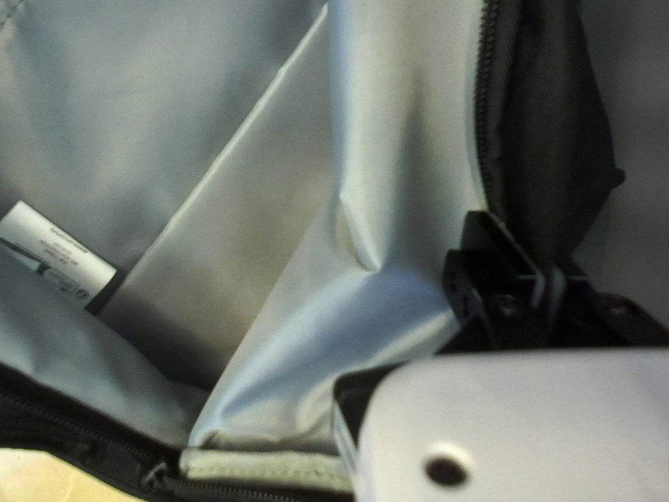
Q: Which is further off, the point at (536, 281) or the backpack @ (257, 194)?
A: The backpack @ (257, 194).
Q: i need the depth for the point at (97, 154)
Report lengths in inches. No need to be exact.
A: 8 inches.
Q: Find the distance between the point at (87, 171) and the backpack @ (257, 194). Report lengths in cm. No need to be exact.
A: 8 centimetres.
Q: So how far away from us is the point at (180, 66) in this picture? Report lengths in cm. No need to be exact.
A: 21 centimetres.
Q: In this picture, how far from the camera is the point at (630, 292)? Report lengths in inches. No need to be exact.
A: 20 inches.
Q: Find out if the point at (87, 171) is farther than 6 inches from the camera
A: Yes.
